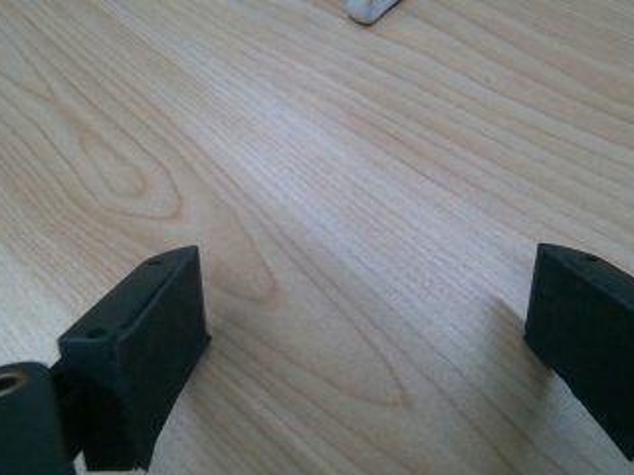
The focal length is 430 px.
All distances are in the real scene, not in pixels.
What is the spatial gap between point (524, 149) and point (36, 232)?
0.468 feet

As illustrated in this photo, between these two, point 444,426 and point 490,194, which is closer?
point 444,426

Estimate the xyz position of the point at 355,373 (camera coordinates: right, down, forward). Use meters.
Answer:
(0.009, 0.031, 0.099)

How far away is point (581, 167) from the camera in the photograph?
12.6cm

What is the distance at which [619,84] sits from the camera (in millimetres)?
143

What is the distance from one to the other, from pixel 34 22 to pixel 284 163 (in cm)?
11.7

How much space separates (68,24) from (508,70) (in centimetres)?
16.2

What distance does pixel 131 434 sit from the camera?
0.063 m

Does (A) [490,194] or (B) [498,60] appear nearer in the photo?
(A) [490,194]

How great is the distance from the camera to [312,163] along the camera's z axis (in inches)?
5.06

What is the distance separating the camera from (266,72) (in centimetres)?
14.8

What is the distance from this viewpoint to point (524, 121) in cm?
13.5

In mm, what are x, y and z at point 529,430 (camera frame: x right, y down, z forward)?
(47, 42, 92)

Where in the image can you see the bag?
(373, 10)

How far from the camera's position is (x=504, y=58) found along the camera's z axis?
0.150 metres

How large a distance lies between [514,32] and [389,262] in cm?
10.9

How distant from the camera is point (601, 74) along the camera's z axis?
14.6cm

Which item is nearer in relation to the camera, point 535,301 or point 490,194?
point 535,301
